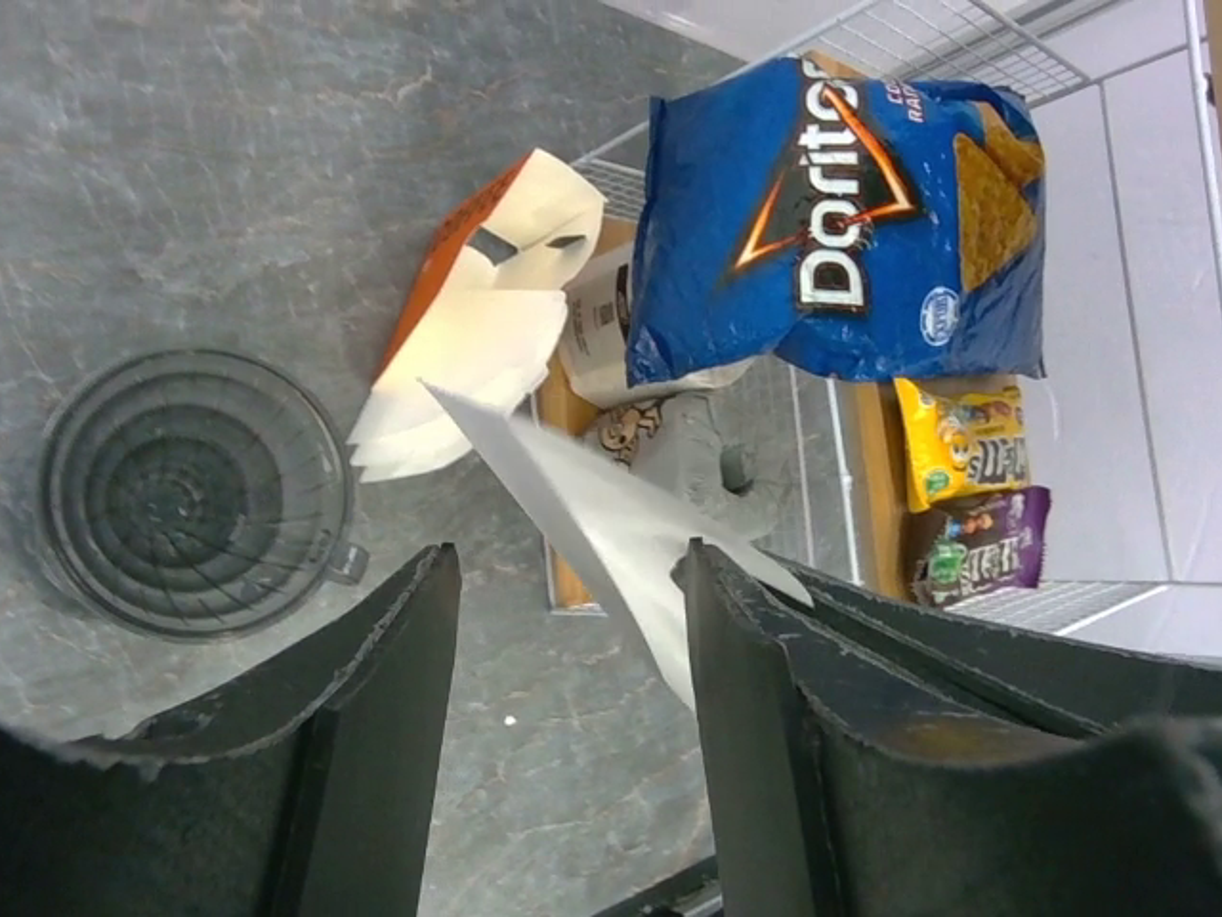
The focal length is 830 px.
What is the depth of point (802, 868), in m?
0.07
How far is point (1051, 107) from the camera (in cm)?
50.2
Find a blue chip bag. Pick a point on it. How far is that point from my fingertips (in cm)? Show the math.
Where the fingertips would meet: pixel (570, 564), depth: about 14.9 cm
Blue chip bag: pixel (839, 243), depth: about 39.1 cm
Ahead = object depth - fingertip depth = 39.1 - 14.9 = 24.2 cm
Right of the fingertips: about 12.5 cm
Down from the fingertips: about -12.2 cm
Distance = sqrt(ahead^2 + right^2 + down^2) = sqrt(24.2^2 + 12.5^2 + (-12.2)^2) = 29.8 cm
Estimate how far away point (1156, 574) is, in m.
0.47
